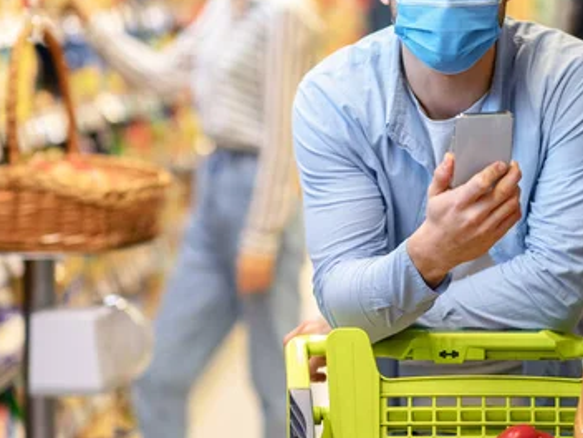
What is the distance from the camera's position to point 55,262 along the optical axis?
3.85 m

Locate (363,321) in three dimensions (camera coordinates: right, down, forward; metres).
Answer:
(0.11, 0.15, 2.23)

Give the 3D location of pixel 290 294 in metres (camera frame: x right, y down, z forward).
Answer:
(0.00, 0.24, 4.82)

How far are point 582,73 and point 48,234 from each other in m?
1.58

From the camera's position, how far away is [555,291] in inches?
89.7

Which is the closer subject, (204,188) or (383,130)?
(383,130)

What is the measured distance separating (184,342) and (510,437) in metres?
2.80

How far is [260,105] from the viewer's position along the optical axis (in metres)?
4.71

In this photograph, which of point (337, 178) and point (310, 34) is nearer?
point (337, 178)

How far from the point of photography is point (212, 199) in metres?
4.86

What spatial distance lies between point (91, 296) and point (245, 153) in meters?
1.71

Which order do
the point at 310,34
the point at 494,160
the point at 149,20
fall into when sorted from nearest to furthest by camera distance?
the point at 494,160 < the point at 310,34 < the point at 149,20

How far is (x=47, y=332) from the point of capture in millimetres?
3620

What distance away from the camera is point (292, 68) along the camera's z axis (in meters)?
4.64

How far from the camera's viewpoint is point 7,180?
137 inches

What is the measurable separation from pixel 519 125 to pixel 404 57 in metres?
0.22

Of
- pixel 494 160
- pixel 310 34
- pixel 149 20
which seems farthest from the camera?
pixel 149 20

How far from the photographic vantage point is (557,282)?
2278 millimetres

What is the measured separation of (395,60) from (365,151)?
161 millimetres

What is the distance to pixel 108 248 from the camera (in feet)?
11.7

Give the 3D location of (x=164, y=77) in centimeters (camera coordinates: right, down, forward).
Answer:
(-43, -48, 511)

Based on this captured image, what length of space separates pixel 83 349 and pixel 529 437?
5.71 feet

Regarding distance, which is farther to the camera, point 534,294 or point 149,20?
point 149,20
